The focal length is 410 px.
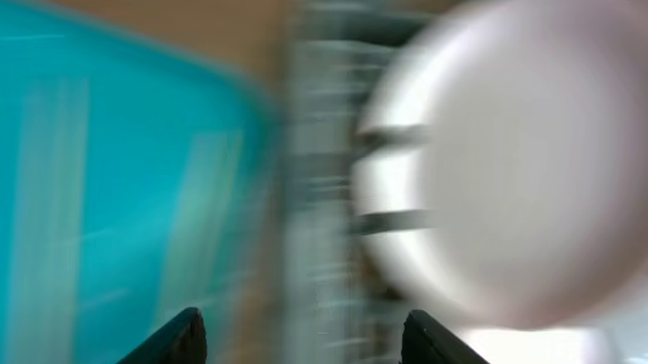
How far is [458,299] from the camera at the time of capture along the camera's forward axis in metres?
0.243

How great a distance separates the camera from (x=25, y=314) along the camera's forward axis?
233mm

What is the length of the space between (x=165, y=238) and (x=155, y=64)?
0.408 ft

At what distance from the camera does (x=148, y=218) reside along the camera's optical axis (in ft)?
0.883

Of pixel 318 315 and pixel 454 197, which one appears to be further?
pixel 318 315

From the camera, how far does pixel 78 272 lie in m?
0.248

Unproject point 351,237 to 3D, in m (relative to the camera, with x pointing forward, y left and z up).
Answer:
(0.302, -0.019, -0.041)

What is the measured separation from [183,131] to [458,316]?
0.218 meters

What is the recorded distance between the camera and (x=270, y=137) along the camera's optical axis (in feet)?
1.015

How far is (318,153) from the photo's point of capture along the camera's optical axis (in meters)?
0.309

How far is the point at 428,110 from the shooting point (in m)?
0.260

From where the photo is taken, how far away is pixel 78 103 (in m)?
0.267

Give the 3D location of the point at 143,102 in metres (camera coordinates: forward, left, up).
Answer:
(0.283, 0.128, 0.056)

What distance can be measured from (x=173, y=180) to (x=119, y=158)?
0.127ft

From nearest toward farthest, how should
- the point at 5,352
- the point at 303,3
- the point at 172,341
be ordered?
the point at 172,341 < the point at 5,352 < the point at 303,3

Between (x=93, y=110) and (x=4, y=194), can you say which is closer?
(x=4, y=194)

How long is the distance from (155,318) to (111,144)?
0.393 feet

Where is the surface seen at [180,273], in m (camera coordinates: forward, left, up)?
(0.269, 0.096, -0.062)

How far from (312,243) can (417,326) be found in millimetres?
214

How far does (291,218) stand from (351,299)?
0.072 m

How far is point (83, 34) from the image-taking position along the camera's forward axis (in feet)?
0.887

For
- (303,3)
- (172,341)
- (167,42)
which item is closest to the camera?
(172,341)

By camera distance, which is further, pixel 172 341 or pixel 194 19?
pixel 194 19
